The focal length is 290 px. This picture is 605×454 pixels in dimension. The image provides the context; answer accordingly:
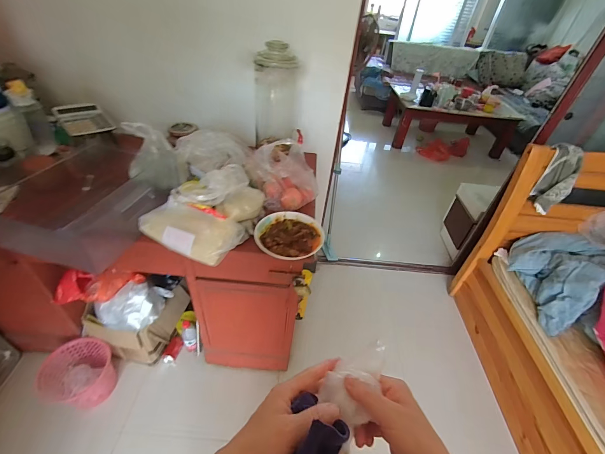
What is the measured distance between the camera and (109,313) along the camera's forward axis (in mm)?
1152

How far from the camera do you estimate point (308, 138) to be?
4.360 ft

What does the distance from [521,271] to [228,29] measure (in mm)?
1842

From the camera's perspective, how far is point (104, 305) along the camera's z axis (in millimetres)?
1134

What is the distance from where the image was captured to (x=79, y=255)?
0.684 meters

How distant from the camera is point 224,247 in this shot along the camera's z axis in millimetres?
794

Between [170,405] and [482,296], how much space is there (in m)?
1.684

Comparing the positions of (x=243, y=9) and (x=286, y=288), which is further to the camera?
(x=243, y=9)

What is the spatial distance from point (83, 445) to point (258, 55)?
1614 millimetres

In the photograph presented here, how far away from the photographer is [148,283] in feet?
3.828

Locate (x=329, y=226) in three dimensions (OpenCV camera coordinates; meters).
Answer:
(0.187, -0.007, 2.023)

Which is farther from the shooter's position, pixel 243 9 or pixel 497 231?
pixel 497 231

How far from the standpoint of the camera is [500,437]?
1.387 metres

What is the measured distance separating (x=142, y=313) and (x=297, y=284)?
2.113 ft

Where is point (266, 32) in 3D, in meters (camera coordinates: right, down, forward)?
(-0.160, -0.852, 1.282)

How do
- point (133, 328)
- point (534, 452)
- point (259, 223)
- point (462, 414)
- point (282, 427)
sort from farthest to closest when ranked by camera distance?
point (462, 414), point (534, 452), point (133, 328), point (259, 223), point (282, 427)

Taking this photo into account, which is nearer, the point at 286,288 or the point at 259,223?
the point at 259,223

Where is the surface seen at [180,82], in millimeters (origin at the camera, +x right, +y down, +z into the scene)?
(-604, -716, 1448)

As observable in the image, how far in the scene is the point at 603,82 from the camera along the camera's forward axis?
1.445 metres

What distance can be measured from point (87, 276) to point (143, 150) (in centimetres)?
52.4

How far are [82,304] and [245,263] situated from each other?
822 millimetres

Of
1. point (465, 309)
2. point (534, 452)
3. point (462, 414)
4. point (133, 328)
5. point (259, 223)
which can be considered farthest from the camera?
point (465, 309)

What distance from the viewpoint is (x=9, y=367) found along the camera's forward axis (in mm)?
1299
